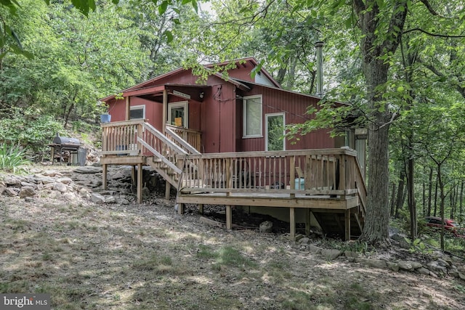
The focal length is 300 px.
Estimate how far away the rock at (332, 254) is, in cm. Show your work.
Edge pixels: (320, 252), (341, 253)
Physical span: about 37.7 cm
Apparent span = sqrt((341 - 320)^2 + (253 - 252)^2) = 21 px
Distance = focal length * physical span / apparent span = 300 * 37.7 / 21 = 538.6 cm
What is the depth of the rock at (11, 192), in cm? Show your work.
Edge pixels: (2, 191), (18, 194)
Physical span: about 36.2 cm
Apparent span = sqrt((18 - 2)^2 + (194 - 191)^2) = 16 px
Distance = focal length * physical span / apparent span = 300 * 36.2 / 16 = 678.8 cm
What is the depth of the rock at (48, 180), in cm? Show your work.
Edge pixels: (40, 181), (54, 179)
Physical span: about 37.4 cm
Apparent span = sqrt((54 - 40)^2 + (181 - 179)^2) = 14 px
Distance = focal length * physical span / apparent span = 300 * 37.4 / 14 = 801.4 cm
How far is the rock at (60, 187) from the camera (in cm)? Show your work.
Edge pixels: (53, 184), (67, 190)
Physical span: about 38.5 cm
Apparent span = sqrt((67 - 53)^2 + (190 - 184)^2) = 15 px
Distance = focal length * physical span / apparent span = 300 * 38.5 / 15 = 770.0 cm
